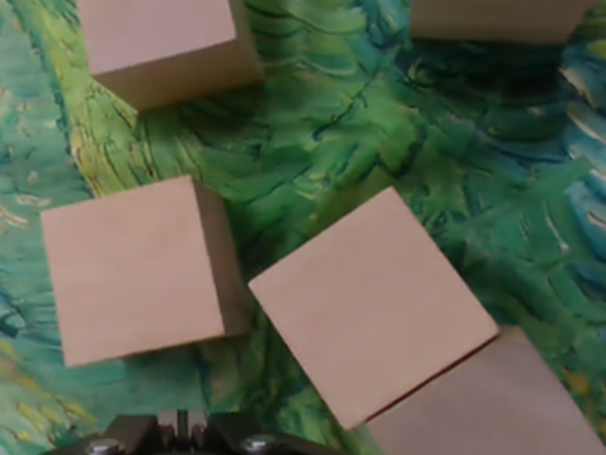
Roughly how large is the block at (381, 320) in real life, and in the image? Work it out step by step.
Real span ~ 5.9 cm
Edges: (321, 232), (423, 382)
Span in pixels = sqrt((423 - 321)**2 + (382 - 232)**2) = 181 px
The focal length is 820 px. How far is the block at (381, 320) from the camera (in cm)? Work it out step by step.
Depth = focal length * real span / span in pixels = 820 * 5.9 / 181 = 26.7 cm
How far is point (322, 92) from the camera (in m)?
0.346
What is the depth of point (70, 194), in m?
0.365
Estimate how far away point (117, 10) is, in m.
0.310
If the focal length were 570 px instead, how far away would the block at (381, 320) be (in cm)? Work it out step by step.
Depth = focal length * real span / span in pixels = 570 * 5.9 / 181 = 18.6 cm
